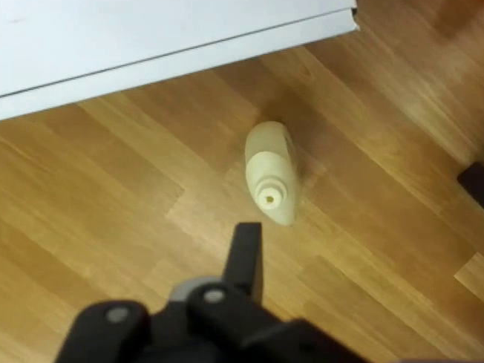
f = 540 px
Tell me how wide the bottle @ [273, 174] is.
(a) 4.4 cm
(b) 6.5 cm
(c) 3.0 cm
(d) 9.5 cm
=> c
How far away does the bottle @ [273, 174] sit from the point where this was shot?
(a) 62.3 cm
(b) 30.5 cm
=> b
